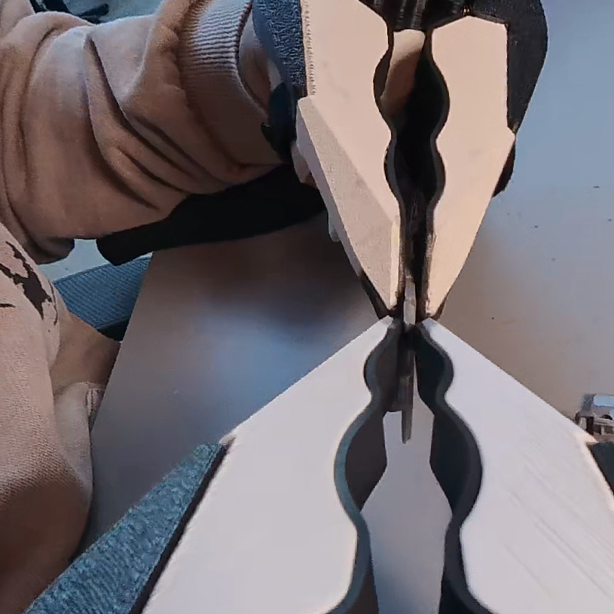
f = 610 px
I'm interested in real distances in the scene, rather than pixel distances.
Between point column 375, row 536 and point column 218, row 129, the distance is 22 cm.
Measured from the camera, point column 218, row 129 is 33 cm away.
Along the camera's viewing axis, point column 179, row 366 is 30 cm out.
